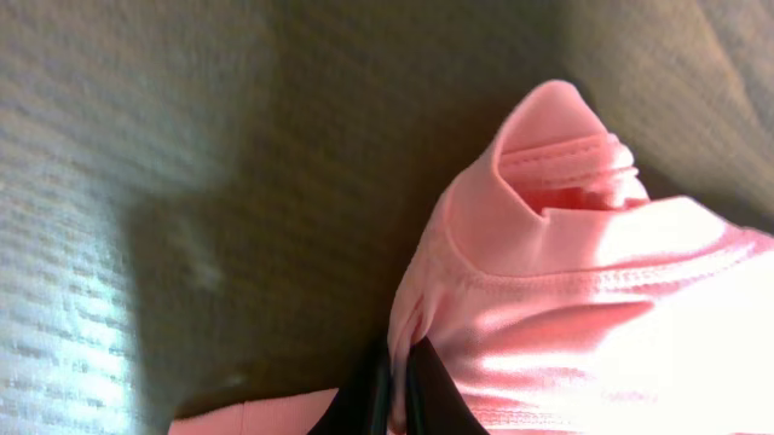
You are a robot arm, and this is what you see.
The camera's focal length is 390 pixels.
Measured sideways from the fingers, the position of the pink cloth at (x=584, y=295) is 5.3 cm to the right.
Looking down the gripper's axis, the fingertips are behind the pink cloth at (x=584, y=295) by 1.4 cm.
The vertical component of the pink cloth at (x=584, y=295)'s offset from the gripper axis, in the wrist image, is 0.8 cm up.
